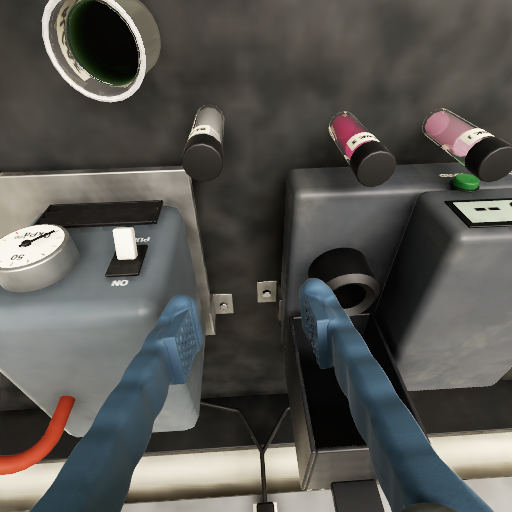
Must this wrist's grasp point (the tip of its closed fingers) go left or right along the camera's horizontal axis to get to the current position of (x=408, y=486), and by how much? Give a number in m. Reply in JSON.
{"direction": "right", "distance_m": 0.037}

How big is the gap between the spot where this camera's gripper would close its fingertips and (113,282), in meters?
0.108

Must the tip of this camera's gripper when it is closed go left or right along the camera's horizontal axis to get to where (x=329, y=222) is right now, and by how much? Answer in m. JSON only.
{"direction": "right", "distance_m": 0.067}

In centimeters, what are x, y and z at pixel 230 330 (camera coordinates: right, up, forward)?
(-3.8, -11.2, 46.6)

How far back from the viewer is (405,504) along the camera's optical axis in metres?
0.068

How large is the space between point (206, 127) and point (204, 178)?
0.038 m

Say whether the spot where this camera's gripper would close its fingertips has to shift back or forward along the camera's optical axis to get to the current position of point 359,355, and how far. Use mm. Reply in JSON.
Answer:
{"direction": "back", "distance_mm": 62}

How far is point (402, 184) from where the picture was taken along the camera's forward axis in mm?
258

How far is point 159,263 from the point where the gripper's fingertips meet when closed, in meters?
0.099

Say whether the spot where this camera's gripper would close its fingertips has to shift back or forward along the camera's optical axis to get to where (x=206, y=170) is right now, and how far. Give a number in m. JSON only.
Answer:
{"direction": "forward", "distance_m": 0.029}

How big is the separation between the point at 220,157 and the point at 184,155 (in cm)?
2.3

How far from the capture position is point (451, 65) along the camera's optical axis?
249 millimetres

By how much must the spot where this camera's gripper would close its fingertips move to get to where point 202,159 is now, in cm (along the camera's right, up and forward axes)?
(-3.1, 9.4, 2.4)

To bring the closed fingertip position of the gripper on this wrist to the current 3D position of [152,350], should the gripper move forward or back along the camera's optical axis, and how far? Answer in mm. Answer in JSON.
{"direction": "back", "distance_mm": 41}

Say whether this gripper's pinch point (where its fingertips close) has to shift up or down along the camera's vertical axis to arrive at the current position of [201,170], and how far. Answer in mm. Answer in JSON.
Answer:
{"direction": "up", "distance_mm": 89}

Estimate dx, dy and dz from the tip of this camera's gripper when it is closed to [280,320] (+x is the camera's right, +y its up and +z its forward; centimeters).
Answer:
(3.5, -5.1, 23.0)

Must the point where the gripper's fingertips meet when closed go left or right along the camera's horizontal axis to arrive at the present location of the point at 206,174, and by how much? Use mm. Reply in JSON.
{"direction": "left", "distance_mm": 29}

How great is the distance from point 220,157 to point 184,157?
0.023 m

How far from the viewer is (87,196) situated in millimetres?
297

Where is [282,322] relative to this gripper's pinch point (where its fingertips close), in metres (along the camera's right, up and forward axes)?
(0.036, -0.049, 0.207)
